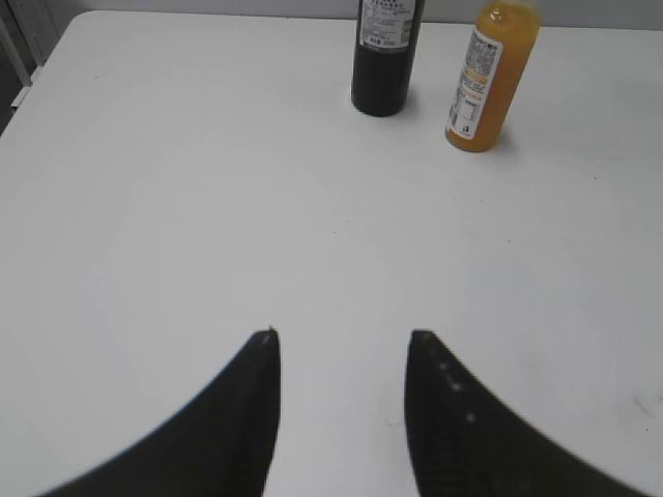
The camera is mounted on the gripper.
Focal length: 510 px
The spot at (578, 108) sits 57.8 centimetres from the camera.
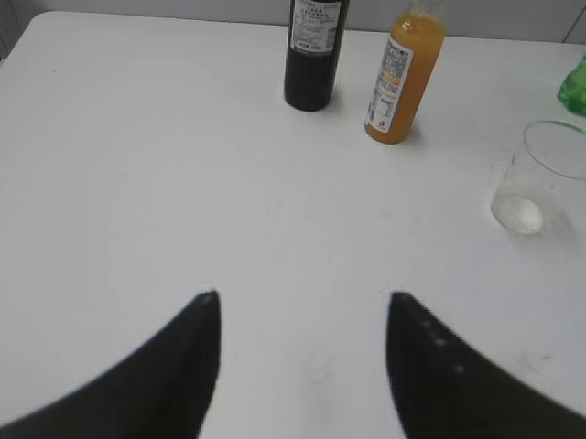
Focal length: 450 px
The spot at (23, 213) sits 41.1 centimetres from the camera.
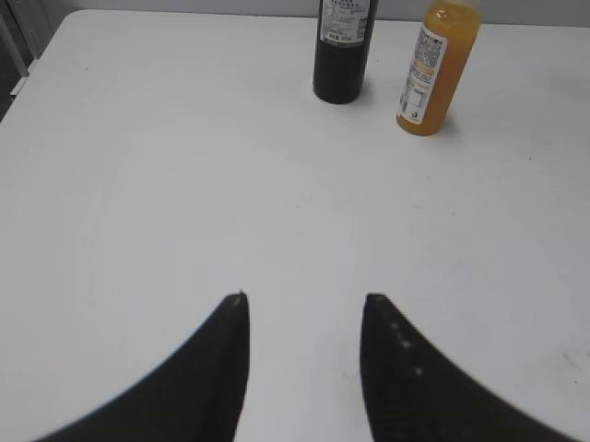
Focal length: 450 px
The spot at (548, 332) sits 37.3 centimetres from the camera.
